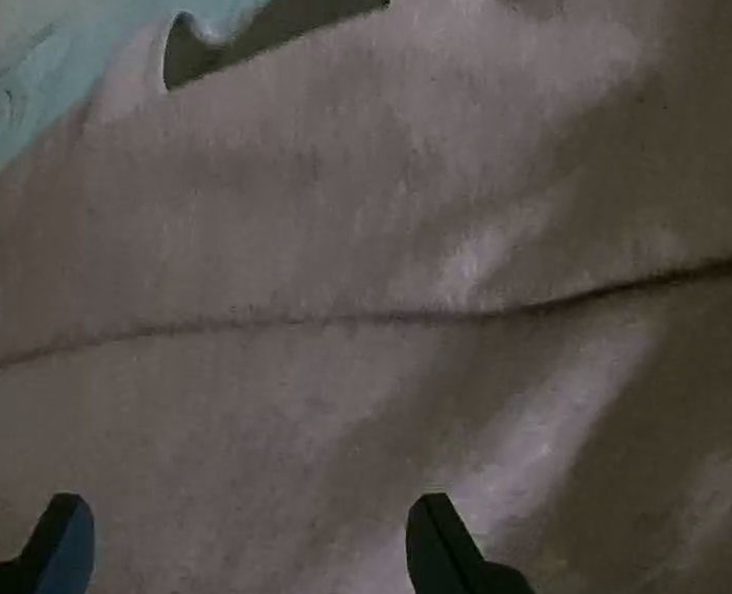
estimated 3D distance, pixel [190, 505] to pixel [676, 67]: 221 millimeters
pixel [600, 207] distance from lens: 184 millimeters
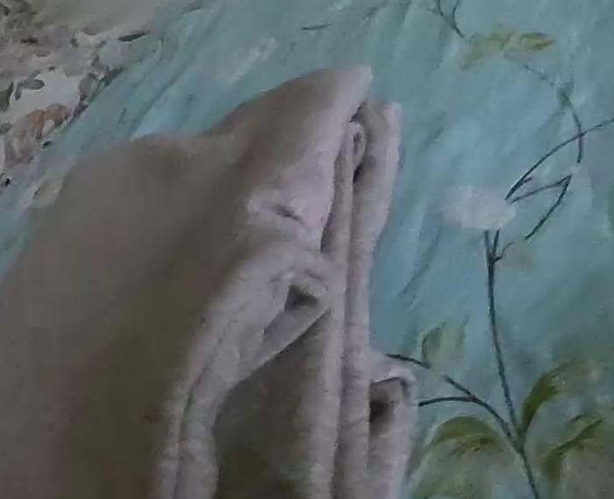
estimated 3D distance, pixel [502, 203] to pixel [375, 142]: 59 millimeters
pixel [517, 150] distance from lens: 244 millimeters
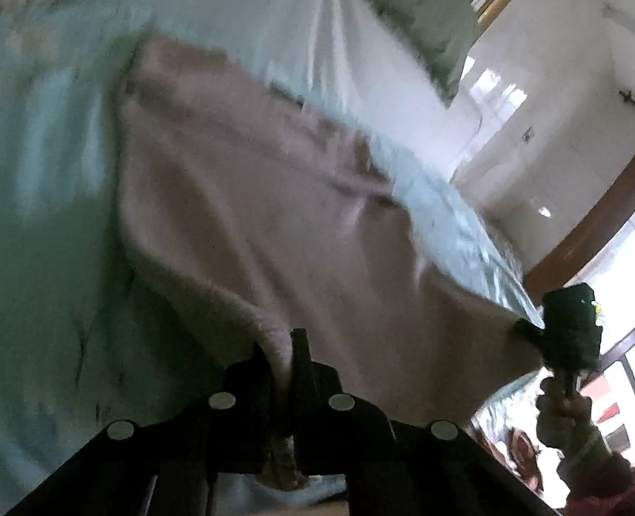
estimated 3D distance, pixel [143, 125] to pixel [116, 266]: 161 millimeters
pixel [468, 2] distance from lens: 669 millimeters
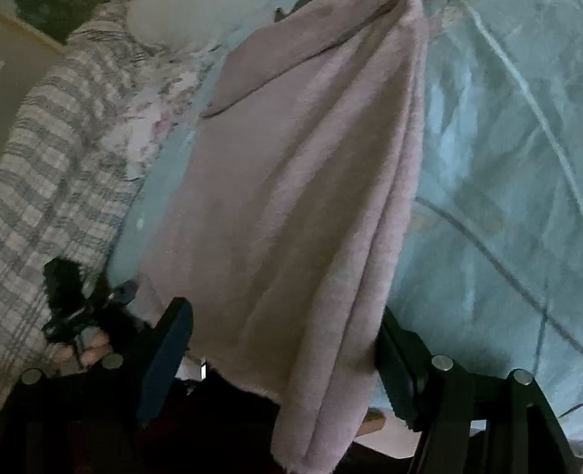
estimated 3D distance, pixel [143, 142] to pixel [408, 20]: 748 millimeters
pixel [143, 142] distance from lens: 728 millimeters
